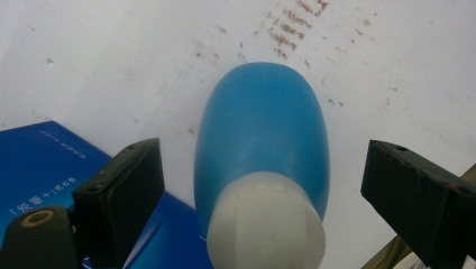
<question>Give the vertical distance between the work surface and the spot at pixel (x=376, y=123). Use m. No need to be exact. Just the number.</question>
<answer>0.00</answer>
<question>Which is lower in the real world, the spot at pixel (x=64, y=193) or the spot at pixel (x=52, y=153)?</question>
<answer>spot at pixel (x=52, y=153)</answer>
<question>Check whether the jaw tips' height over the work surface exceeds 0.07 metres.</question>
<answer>Yes</answer>
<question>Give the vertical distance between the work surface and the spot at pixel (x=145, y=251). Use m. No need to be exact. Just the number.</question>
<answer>0.09</answer>
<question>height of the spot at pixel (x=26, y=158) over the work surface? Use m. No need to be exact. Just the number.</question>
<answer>0.07</answer>
